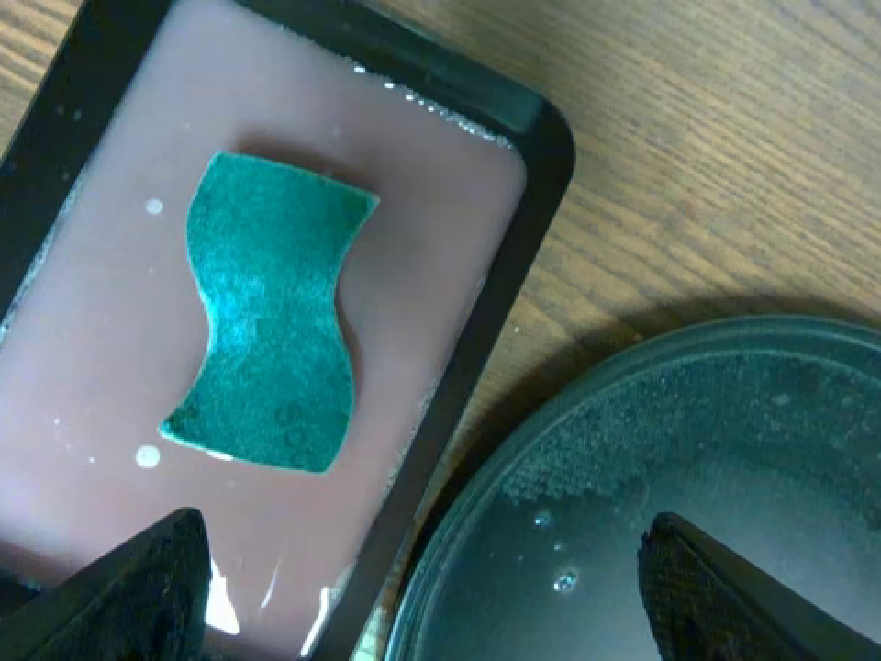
To center the gripper on the green sponge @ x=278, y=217, go left or right?
left

Robot, how far forward along the gripper's axis is the green sponge from your fingertips?
15.0 centimetres

Up or down, and how much, to bring the fingers in line with the green sponge in the wrist camera picture?
1.2 centimetres up

